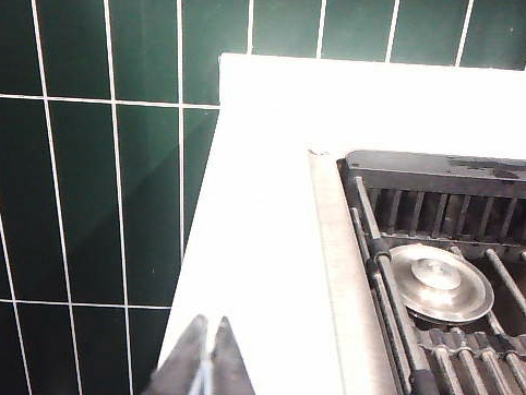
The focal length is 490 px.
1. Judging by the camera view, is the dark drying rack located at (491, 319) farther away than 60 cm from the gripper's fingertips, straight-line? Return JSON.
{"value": false}
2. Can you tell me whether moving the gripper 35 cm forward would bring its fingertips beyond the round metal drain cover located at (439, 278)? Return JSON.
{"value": true}
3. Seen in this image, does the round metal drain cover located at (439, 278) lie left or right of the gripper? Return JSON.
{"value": "right"}
